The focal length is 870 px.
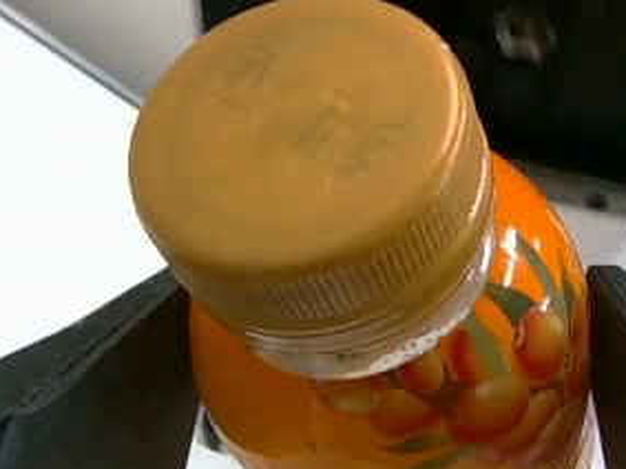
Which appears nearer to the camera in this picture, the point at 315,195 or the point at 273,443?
the point at 315,195

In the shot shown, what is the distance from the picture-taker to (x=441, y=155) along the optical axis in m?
0.085

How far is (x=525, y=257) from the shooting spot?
0.392ft

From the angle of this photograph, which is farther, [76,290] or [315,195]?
[76,290]

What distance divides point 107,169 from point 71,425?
67.3 cm

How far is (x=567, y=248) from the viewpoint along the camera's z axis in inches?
5.15

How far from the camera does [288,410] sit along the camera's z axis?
0.117 meters

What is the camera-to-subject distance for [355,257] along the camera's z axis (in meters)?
0.084

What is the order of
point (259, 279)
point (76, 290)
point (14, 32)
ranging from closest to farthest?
1. point (259, 279)
2. point (76, 290)
3. point (14, 32)

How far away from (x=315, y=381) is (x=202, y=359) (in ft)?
0.075

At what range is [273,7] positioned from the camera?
103 millimetres

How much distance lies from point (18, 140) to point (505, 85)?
0.584 m

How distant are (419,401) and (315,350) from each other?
2.1 centimetres

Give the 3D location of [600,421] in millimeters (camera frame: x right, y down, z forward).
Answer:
(48, 31, 140)

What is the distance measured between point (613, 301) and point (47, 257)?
1.928 feet

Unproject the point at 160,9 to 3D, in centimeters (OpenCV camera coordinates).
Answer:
(-13.7, -20.6, 81.1)

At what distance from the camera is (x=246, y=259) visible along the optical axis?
8.6 centimetres

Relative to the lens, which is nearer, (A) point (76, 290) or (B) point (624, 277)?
(B) point (624, 277)

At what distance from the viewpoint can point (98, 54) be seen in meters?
0.854

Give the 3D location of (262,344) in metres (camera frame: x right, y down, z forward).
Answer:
(-0.005, 0.012, 0.101)

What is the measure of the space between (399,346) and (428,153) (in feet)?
0.088

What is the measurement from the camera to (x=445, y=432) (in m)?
0.114

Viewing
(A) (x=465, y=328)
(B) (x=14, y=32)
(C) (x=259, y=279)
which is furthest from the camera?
(B) (x=14, y=32)
